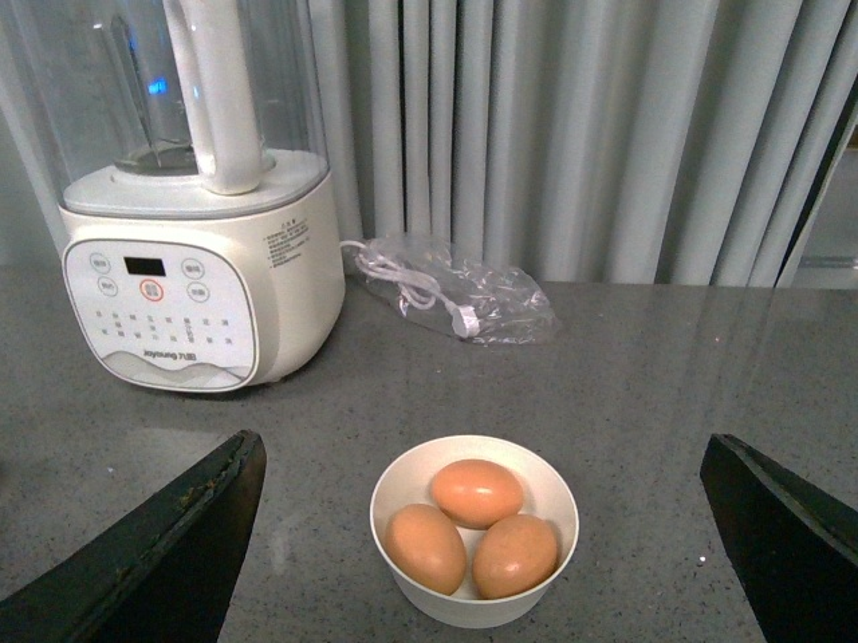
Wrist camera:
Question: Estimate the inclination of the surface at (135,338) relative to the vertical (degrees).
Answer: 2°

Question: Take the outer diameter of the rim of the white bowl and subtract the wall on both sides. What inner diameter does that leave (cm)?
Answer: 10.8 cm

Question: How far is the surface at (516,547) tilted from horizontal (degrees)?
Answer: 5°

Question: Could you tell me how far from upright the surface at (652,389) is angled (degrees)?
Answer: 90°

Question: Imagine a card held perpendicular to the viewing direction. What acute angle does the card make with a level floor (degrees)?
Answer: 60°

